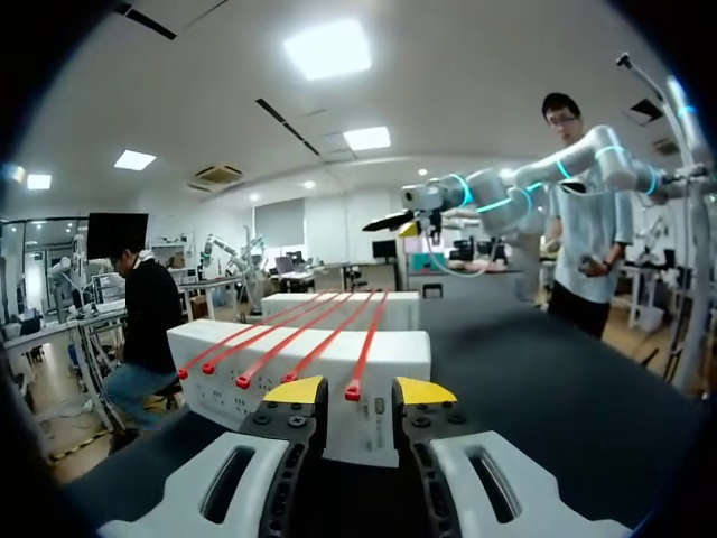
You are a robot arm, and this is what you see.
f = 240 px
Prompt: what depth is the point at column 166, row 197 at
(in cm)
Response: 335 cm

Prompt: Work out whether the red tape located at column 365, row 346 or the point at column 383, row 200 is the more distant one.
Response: the point at column 383, row 200

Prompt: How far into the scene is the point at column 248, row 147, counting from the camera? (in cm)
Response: 273 cm

